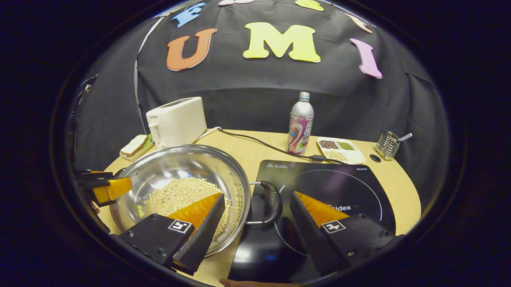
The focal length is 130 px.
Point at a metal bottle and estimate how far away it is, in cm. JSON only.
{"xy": [300, 123], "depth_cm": 32.4}
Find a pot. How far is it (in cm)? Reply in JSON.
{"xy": [179, 163], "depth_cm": 24.7}
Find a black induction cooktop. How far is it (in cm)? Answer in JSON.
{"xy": [339, 187], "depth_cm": 18.9}
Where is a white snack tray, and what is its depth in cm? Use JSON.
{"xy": [339, 145], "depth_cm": 40.3}
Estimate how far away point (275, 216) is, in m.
0.133
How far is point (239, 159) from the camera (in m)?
0.357
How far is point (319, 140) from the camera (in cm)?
44.2
